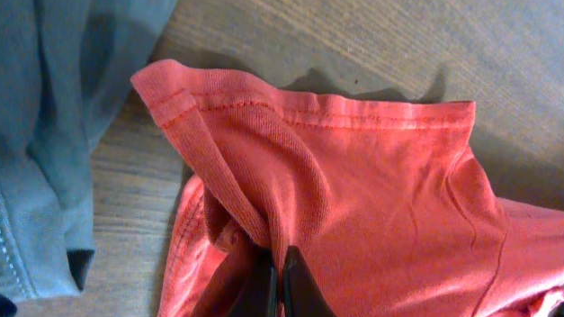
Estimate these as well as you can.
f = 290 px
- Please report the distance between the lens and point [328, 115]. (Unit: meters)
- Roughly 0.143 m.
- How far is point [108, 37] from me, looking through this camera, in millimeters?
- Roughly 90 mm.
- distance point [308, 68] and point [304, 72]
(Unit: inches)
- Roughly 0.1 in.
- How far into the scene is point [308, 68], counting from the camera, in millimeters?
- Roughly 132 mm.
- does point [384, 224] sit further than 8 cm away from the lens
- Yes.
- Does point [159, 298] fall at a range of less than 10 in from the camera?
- Yes.
